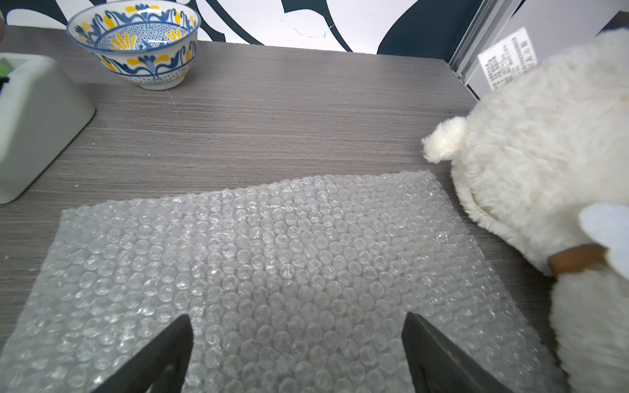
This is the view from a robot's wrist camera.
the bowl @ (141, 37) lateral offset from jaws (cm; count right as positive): -20.9
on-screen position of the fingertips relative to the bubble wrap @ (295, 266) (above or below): below
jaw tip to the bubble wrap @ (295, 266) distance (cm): 5.1
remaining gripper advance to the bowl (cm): 26.7
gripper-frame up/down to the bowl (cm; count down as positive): -13.3
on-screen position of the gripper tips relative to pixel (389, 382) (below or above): above
